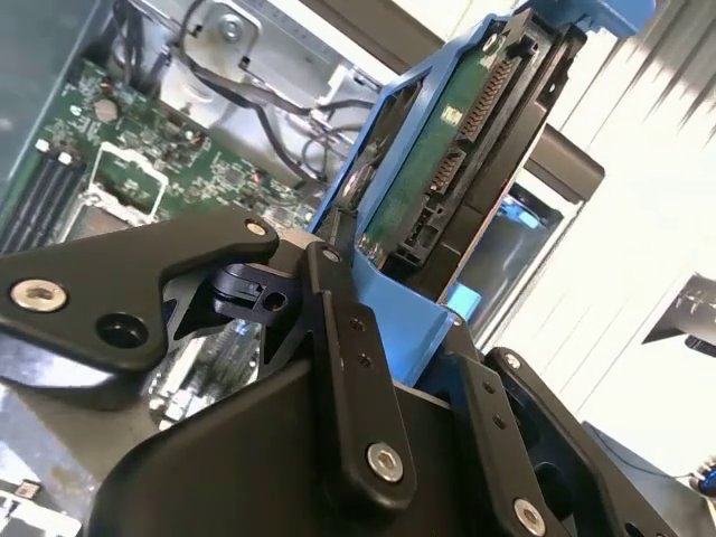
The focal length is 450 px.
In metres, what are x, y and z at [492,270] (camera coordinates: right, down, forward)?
(0.119, 0.003, 0.387)

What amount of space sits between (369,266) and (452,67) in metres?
0.08

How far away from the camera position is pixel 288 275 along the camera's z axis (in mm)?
112

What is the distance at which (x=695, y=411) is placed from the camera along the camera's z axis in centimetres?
75.6

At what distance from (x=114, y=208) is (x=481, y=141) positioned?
15.62 inches

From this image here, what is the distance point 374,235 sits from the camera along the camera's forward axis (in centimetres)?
16.0

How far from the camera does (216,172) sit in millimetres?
439

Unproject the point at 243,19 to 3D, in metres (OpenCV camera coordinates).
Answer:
(-0.087, -0.189, 0.337)

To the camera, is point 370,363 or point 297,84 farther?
point 297,84

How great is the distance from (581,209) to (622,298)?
0.31 m

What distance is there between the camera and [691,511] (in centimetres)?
86.2

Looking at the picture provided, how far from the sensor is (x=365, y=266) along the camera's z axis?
0.435 ft

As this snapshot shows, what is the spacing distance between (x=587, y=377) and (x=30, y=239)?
68.2 cm

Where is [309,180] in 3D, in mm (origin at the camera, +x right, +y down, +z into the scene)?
(-48, -87, 453)

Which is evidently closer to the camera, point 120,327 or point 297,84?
point 120,327

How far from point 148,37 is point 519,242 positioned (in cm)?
39.5

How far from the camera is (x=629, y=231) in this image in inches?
21.57

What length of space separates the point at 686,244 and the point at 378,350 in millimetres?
635

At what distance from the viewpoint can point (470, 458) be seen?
0.08 meters

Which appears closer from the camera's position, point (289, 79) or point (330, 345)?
point (330, 345)

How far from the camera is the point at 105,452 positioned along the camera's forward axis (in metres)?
0.06

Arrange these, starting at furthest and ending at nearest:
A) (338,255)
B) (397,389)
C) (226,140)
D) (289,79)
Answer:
1. (226,140)
2. (289,79)
3. (338,255)
4. (397,389)

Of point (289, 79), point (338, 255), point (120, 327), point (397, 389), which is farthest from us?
point (289, 79)
